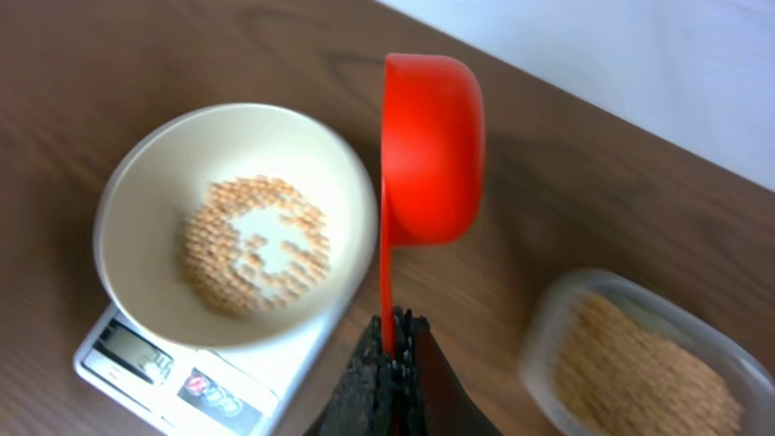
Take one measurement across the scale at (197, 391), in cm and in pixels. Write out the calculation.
Actual size ≈ 17.0 cm
Edges: (74, 367), (305, 373)
Size in pixels = √((305 - 74)² + (373 - 367)²) = 231 px
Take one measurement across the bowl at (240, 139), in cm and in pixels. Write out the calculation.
Actual size ≈ 17.1 cm
Edges: (99, 274), (366, 174)
Size in pixels = √((366 - 99)² + (274 - 174)²) = 285 px
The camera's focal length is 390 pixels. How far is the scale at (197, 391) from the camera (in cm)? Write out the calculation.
Distance = focal length · actual size / size in pixels = 390 · 17.0 / 231 = 28.7 cm
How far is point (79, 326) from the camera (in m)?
0.311
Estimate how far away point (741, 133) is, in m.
0.382
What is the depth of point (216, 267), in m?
0.292
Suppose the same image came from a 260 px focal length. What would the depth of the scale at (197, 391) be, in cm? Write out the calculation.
Distance = focal length · actual size / size in pixels = 260 · 17.0 / 231 = 19.1 cm
